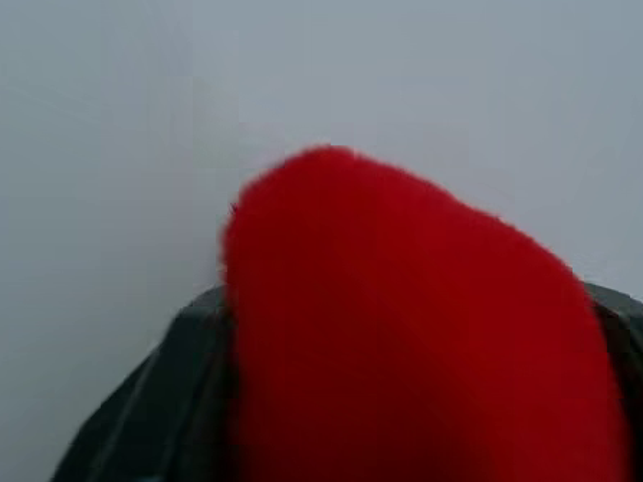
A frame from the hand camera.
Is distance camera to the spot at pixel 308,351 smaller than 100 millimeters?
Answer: yes
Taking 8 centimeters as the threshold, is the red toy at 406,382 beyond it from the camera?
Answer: no
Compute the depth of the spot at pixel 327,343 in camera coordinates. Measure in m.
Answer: 0.066 meters
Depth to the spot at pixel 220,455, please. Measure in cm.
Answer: 6.9 centimeters
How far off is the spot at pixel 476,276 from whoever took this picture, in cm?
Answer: 6.7 centimeters
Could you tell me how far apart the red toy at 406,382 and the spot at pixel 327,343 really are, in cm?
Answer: 1.0 centimeters
